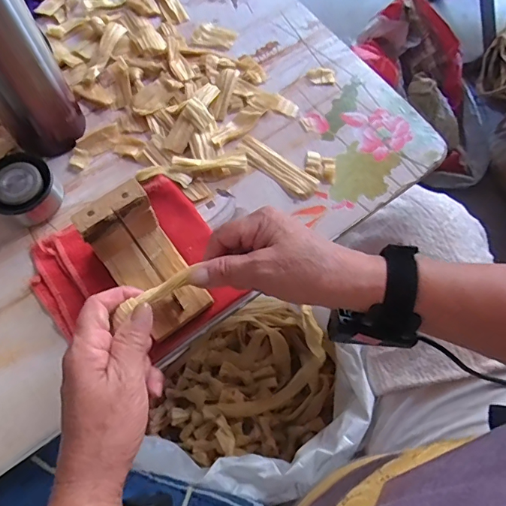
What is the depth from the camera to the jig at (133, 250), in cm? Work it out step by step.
Edge pixels: (100, 197), (185, 324)
Actual size across the view ≈ 13.1 cm
Size in the image = √((185 − 100)² + (324 − 197)²) = 153 px
Focal length ≈ 430 px
Depth = focal length × actual size / size in the image = 430 × 13.1 / 153 = 36.8 cm
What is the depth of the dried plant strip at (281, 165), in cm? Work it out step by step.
Edge pixels: (239, 142), (313, 193)
Actual size across the view ≈ 9.5 cm
Size in the image = √((313 − 239)² + (193 − 142)²) = 90 px
Depth = focal length × actual size / size in the image = 430 × 9.5 / 90 = 45.4 cm
